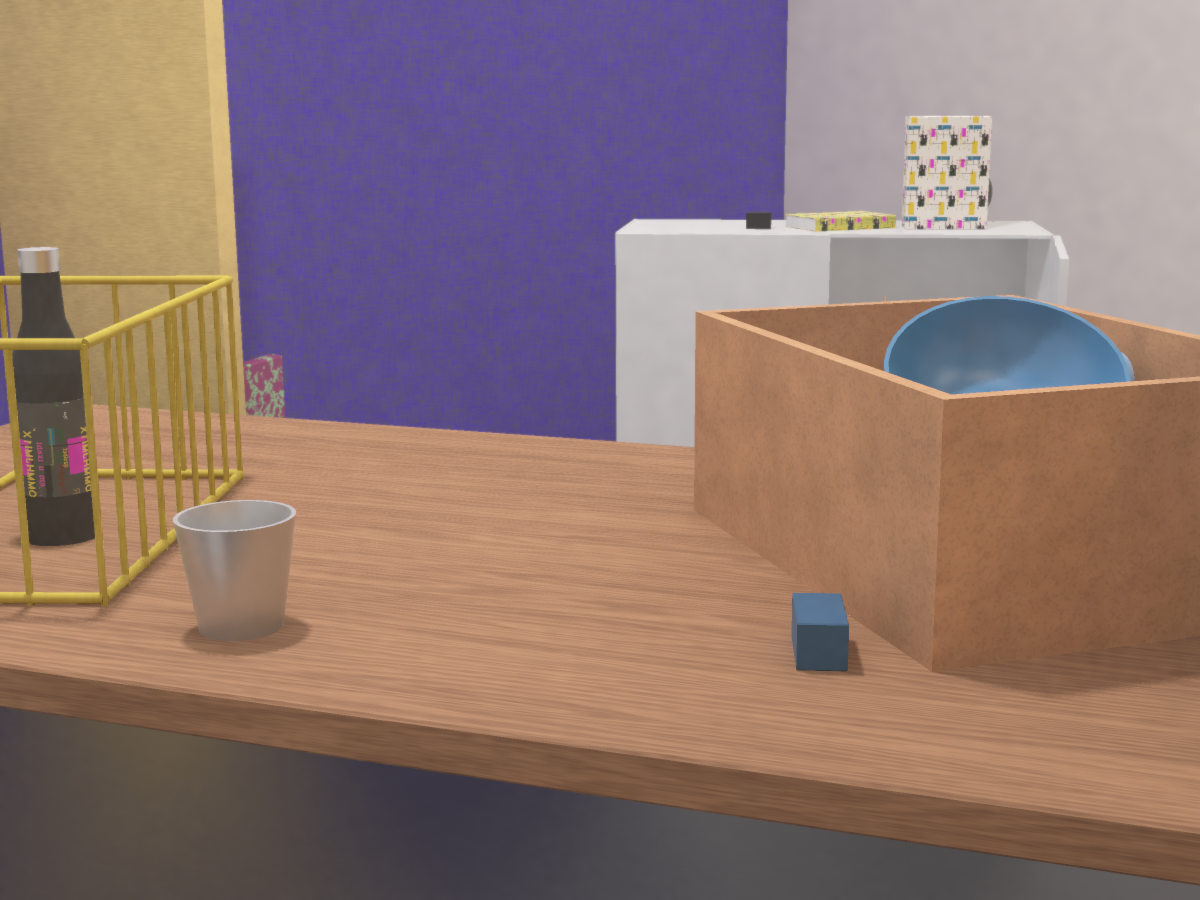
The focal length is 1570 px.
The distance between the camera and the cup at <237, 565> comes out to 100 cm.
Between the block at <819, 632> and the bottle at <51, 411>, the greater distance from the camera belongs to the bottle.
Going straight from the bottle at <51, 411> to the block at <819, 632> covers 63 cm.
